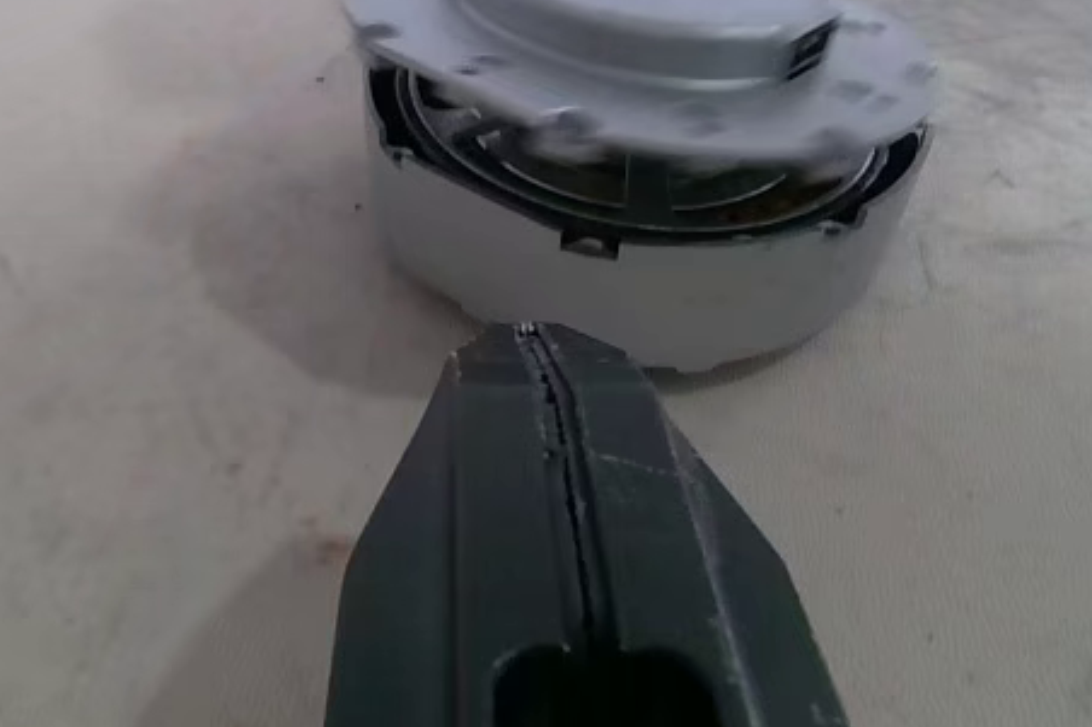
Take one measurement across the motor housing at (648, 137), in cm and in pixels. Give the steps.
Physical size ≈ 7.7 cm
Edges: (359, 54), (905, 211)
Apparent size = sqrt((905 - 359)^2 + (211 - 54)^2) = 568 px
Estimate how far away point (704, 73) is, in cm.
11.0
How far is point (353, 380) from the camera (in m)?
0.120
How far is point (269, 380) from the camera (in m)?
0.120
